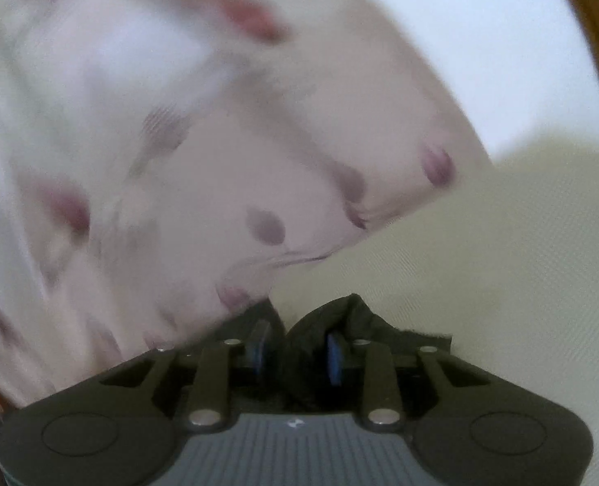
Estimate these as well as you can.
Find the distance between the flowered curtain at (216, 166) and the camera.
43.9 cm

The spot at pixel (234, 163) and the spot at pixel (264, 25): which is further from the camera?
The spot at pixel (234, 163)

I want to know how far the spot at pixel (208, 362) is from the camera.
7.6 cm

Identify whichever of the spot at pixel (221, 254) and the spot at pixel (322, 18) lies farther from the camera.
The spot at pixel (221, 254)

Which one is closer to the lens, the spot at pixel (151, 29) or the spot at pixel (509, 154), in this image?
The spot at pixel (151, 29)

